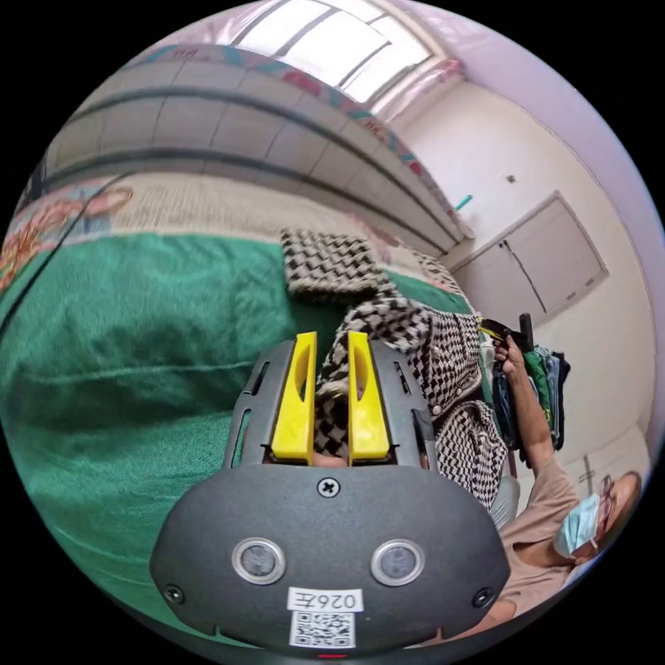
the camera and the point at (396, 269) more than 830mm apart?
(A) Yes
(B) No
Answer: B
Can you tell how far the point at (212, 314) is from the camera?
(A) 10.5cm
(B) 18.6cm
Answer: B
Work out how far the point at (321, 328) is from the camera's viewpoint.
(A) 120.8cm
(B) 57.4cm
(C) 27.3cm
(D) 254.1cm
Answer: C
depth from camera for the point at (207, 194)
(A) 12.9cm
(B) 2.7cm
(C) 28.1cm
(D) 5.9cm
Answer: C
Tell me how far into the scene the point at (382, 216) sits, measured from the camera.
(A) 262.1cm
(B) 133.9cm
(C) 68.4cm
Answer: B
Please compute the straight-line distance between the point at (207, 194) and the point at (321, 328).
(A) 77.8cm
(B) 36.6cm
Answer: B
